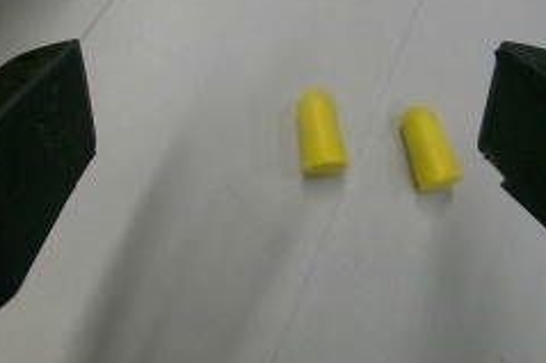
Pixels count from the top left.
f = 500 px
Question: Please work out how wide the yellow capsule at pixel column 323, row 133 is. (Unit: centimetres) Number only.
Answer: 1.1

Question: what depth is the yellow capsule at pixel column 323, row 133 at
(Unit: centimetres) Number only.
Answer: 14.0

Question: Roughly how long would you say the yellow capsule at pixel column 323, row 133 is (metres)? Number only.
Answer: 0.025

